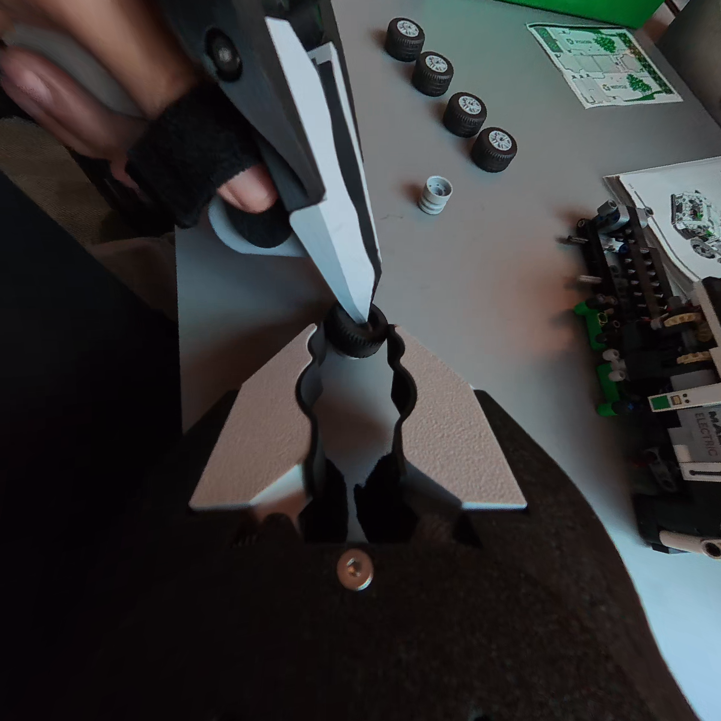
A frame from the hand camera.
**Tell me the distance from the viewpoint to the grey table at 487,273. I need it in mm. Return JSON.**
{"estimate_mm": 196}

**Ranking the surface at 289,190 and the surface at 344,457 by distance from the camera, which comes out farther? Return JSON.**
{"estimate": "surface at 344,457"}

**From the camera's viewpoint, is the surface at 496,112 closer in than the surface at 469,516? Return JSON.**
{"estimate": false}

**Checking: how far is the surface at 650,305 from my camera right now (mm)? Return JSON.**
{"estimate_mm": 183}

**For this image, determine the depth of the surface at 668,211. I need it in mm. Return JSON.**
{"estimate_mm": 243}

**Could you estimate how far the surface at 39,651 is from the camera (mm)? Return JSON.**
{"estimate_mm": 135}

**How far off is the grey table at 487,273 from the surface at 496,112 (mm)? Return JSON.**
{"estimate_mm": 160}

